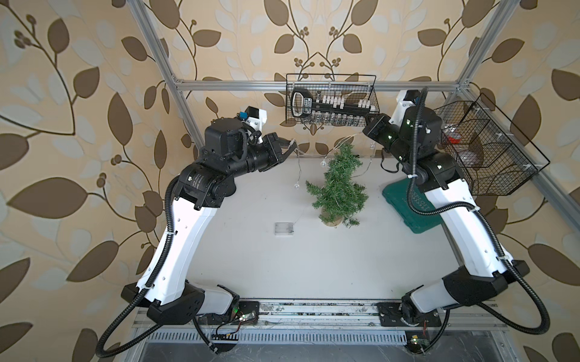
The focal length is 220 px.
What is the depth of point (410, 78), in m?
0.928
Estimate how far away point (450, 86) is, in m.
0.935
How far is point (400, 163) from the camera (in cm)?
50.3
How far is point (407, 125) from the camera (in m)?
0.439
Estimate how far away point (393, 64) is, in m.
0.885
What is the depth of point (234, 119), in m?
0.420
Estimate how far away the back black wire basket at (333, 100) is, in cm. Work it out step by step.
True size ≈ 21.6 cm
Opposite edges: (333, 75), (333, 126)
Apparent size = 126 − 75 = 51 px
Depth = focal length × true size / apparent size = 220 × 21.6 / 51 = 93.2 cm
